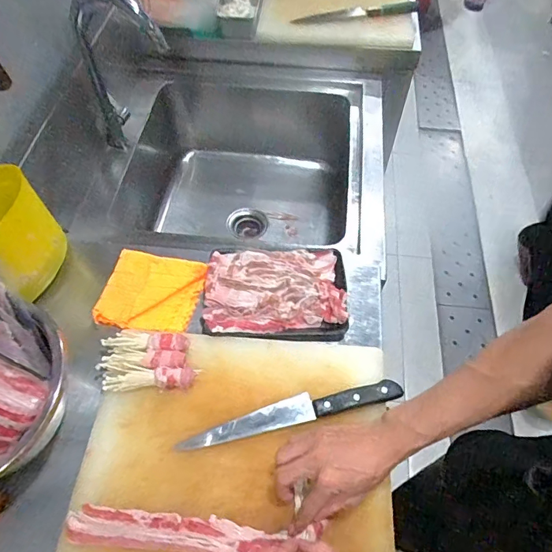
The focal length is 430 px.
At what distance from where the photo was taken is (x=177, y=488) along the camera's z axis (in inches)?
21.29

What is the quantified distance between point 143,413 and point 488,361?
435mm

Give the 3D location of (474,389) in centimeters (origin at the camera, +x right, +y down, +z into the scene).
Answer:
(20.6, 11.8, 44.9)

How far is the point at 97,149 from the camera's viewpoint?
0.973 m

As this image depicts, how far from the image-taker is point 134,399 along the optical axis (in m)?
0.598

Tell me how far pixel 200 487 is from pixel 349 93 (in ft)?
3.089

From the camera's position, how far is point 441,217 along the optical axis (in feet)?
5.669

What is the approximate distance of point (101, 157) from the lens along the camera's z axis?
0.986m

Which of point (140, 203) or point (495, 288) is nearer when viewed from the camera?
point (140, 203)

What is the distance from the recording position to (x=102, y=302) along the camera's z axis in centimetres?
68.2

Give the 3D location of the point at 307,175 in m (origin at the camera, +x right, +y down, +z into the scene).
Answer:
(0.094, -0.298, 1.292)

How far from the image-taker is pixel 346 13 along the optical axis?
3.572ft

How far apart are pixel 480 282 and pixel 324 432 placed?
130.0cm

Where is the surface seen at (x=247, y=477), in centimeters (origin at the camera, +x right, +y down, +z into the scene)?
(-3.5, 25.4, 54.7)

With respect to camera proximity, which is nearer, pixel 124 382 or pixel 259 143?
pixel 124 382

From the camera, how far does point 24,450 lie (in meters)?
0.557

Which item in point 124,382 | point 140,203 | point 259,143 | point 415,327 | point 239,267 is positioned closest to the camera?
point 124,382

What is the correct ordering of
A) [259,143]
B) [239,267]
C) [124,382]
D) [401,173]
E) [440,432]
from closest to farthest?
[440,432]
[124,382]
[239,267]
[259,143]
[401,173]

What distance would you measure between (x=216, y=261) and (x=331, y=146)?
2.205ft

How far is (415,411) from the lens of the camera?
0.486m

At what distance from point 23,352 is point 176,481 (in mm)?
257

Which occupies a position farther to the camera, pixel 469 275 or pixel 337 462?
pixel 469 275

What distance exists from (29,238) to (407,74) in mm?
937
